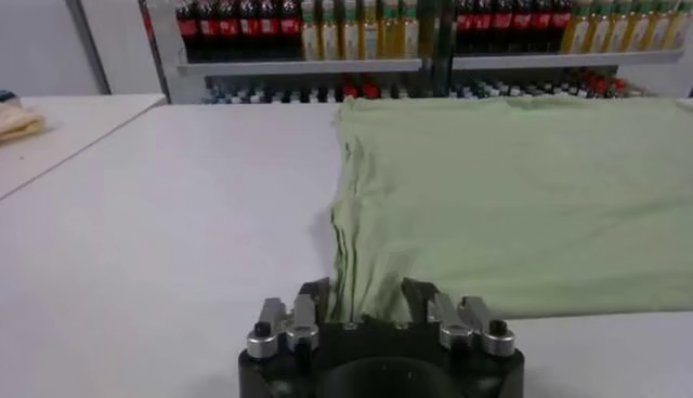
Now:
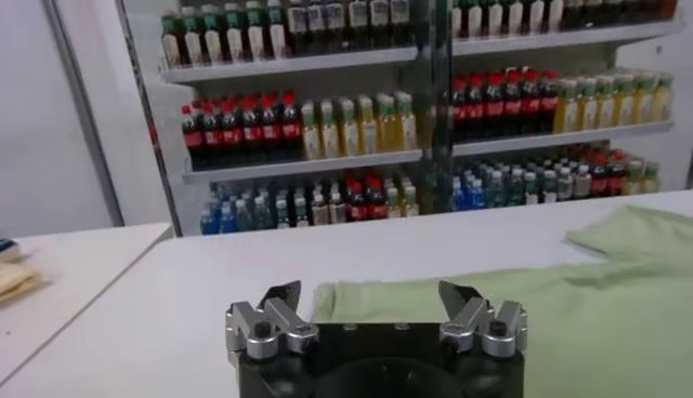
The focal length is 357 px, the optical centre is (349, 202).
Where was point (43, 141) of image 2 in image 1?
[27, 20]
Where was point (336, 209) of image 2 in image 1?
hidden
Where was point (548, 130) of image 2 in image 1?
[554, 49]
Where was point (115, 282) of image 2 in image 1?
[112, 133]
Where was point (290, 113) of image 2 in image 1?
[290, 6]
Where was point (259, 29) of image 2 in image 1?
out of view
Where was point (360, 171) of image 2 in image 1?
[358, 78]
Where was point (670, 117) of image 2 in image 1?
[682, 46]
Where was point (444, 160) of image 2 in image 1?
[443, 74]
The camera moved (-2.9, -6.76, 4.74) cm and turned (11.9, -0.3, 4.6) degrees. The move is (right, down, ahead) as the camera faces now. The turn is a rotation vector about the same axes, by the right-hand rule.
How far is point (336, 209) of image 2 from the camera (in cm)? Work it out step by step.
In image 1: hidden, so can't triangulate
Depth ≈ 135.4 cm
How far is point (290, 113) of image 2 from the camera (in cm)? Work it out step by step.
In image 1: (290, 6)
Lens distortion: small
Without the rotation = (290, 6) rotated by (-11.9, 0.3, -4.6) degrees = (285, 98)
Disparity in y = 98 − 113 = -15 px
Pixels from centre = 98 − 202 = -104 px
Depth = (focal length × move down − pixels from centre × move ahead) / disparity = (357 × (-6.76) − (-104) × 4.74) / (-15) = (-2413.32 − (-492.96)) / (-15) = -1920.36 / (-15) = 128.0 cm
